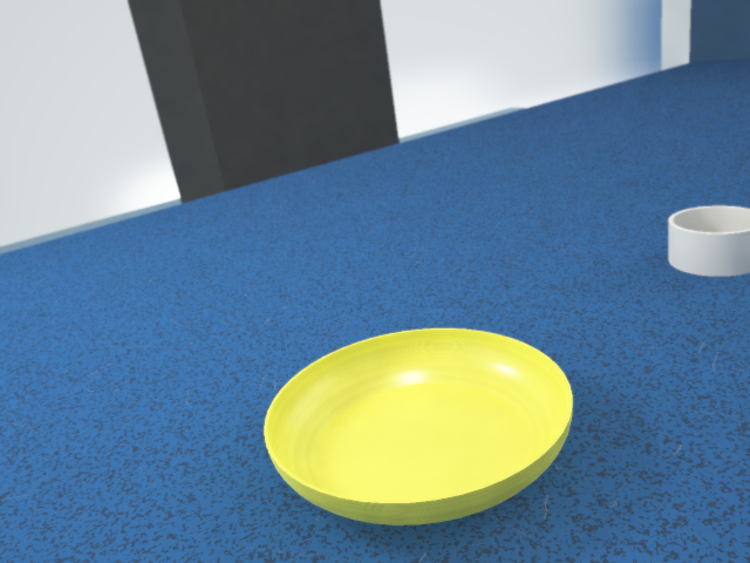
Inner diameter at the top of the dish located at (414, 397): 137 millimetres
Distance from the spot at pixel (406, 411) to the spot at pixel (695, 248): 237 millimetres
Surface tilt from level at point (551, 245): 0°
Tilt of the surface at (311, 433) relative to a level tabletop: 30°
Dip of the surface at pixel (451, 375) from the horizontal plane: 30°
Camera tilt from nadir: 68°
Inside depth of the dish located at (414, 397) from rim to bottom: 23 millimetres
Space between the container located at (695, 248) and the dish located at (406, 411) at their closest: 177 millimetres
